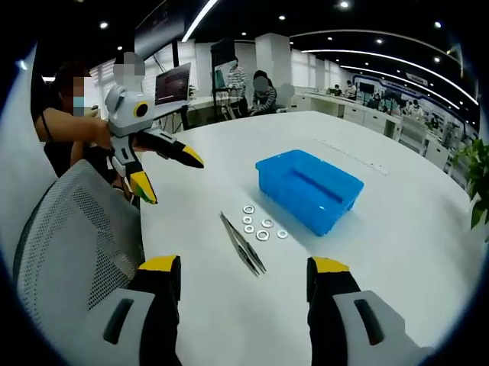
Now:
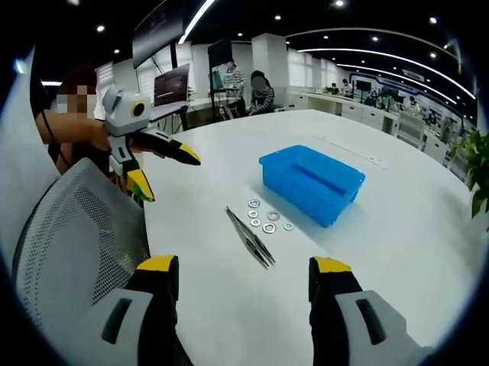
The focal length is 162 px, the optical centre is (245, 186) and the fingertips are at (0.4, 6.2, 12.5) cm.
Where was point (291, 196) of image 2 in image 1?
[287, 203]
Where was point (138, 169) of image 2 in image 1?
[141, 171]
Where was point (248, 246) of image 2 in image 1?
[240, 254]
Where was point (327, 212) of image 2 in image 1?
[322, 220]
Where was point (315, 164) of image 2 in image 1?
[314, 170]
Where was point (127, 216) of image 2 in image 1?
[123, 219]
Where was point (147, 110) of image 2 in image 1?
[151, 111]
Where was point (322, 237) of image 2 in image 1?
[316, 246]
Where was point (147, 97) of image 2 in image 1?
[150, 97]
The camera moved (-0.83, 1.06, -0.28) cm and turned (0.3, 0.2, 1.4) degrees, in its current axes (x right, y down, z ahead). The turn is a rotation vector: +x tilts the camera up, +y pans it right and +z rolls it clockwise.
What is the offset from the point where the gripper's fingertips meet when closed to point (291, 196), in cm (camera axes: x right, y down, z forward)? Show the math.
Same point in image 1: (287, 203)
Lens distortion: small
Corrected for the turn = (287, 203) rotated by (-0.3, -0.2, -1.4) degrees = (287, 203)
Shift in y = 203 − 196 = 7 px, too small to triangulate
Estimated depth ≈ 25.6 cm
Right of the camera ≈ 7.5 cm
Down from the camera ≈ 1.6 cm
Offset = (right, down, depth) − fingertips = (7.5, 1.6, 25.6) − (0.4, 6.2, 12.5) = (7.1, -4.6, 13.1) cm
Between the fingers? no
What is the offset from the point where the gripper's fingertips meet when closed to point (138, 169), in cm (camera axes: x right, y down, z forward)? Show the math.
Same point in image 1: (141, 171)
Lens distortion: too large to triangulate
Estimated depth ≈ 18.2 cm
Right of the camera ≈ -14.3 cm
Down from the camera ≈ -2.2 cm
Offset = (right, down, depth) − fingertips = (-14.3, -2.2, 18.2) − (0.4, 6.2, 12.5) = (-14.7, -8.4, 5.7) cm
Between the fingers? no
